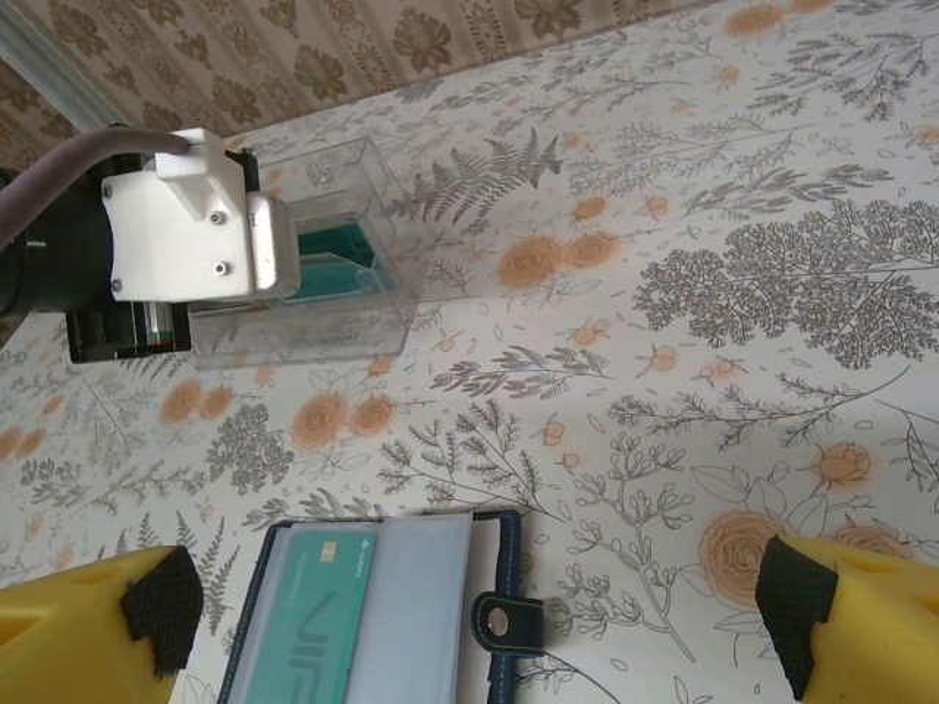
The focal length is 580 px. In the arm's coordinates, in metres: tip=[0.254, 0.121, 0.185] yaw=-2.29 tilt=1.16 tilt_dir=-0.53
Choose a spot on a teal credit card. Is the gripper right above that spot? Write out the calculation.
Teal credit card: at (308, 641)
Spot straight below the gripper: below the picture
Gap right in the picture ≈ -0.156 m
Gap up in the picture ≈ 0.036 m
Picture right, in the arm's axes = (cos(yaw), sin(yaw)) = (cos(-2.29), sin(-2.29)) = (-0.659, -0.752)
Picture up, in the arm's axes = (-sin(yaw), cos(yaw)) = (0.752, -0.659)
Move = gap right × picture right + gap up × picture up = -0.156 × (-0.659, -0.752) + 0.036 × (0.752, -0.659) = (0.130, 0.094) m
Target = tip + move = (0.254, 0.121) + (0.130, 0.094) = (0.384, 0.215) m
Distance to move = √(0.130² + 0.094²) = 0.160 m
Lined up (within 0.02 m)? 0.160 ≥ 0.02, so no
